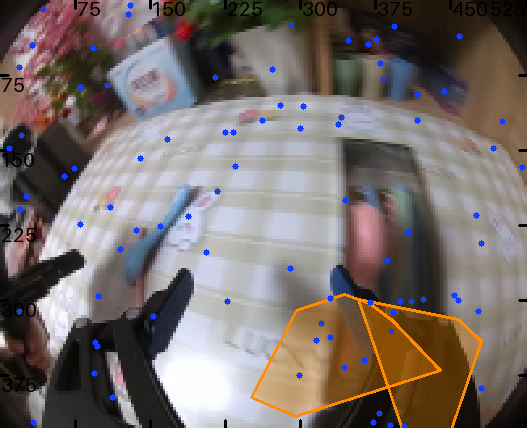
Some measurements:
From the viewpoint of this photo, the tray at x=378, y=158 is 23 centimeters away.
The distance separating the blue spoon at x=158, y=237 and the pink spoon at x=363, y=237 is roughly 23 centimeters.
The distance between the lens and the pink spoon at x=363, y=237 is 16 centimeters.
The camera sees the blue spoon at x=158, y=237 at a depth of 23 centimeters.
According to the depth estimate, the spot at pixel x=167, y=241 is 23 centimeters from the camera.
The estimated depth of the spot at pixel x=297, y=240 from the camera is 20 centimeters.
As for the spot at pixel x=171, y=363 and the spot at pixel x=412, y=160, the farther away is the spot at pixel x=412, y=160.
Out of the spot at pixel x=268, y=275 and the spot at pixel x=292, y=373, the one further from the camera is the spot at pixel x=268, y=275.
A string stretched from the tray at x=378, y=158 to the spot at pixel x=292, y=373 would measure 27 centimeters.
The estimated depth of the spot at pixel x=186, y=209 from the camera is 25 centimeters.
